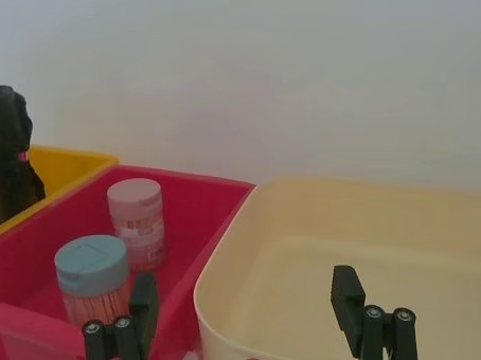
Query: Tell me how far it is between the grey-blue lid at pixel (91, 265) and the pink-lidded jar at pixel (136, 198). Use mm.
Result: It's about 103 mm.
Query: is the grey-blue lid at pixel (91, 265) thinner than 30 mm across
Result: No.
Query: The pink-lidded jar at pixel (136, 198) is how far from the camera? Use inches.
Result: 14.8 in or so.
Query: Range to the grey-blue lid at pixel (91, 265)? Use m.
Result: Estimated at 0.283 m.
